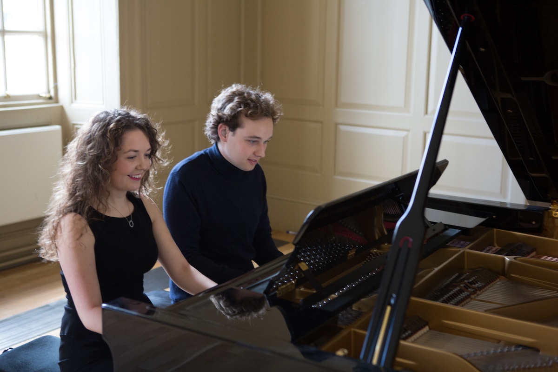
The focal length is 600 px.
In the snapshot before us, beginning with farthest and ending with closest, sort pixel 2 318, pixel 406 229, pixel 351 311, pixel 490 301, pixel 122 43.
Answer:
pixel 122 43, pixel 2 318, pixel 490 301, pixel 351 311, pixel 406 229

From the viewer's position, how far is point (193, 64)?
15.0 feet

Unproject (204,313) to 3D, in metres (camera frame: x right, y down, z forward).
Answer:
(-0.16, 0.27, 1.30)

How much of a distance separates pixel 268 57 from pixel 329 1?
0.70 m

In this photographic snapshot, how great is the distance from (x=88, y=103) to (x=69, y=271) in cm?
272

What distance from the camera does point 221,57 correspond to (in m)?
4.78

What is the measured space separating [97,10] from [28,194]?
1.29m

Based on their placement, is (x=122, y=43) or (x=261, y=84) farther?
(x=261, y=84)

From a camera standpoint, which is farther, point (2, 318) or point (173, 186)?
point (2, 318)

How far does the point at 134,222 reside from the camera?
1.84 metres

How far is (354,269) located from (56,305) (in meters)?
2.21

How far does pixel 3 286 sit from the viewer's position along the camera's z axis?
354 cm

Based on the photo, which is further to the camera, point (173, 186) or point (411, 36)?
point (411, 36)

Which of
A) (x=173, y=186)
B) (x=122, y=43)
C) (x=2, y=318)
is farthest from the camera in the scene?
(x=122, y=43)

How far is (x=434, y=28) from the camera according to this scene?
13.2ft

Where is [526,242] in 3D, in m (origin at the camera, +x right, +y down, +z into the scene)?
(0.89, 0.20, 2.16)

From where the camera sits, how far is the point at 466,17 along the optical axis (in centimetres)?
137

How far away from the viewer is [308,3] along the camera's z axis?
4.54 m

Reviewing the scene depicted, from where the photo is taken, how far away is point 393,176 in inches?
173

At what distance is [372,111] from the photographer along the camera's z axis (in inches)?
173

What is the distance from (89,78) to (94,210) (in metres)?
2.61

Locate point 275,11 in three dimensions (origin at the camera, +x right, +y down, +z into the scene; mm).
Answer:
(-31, -1372, 4730)

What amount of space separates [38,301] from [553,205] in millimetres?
2680
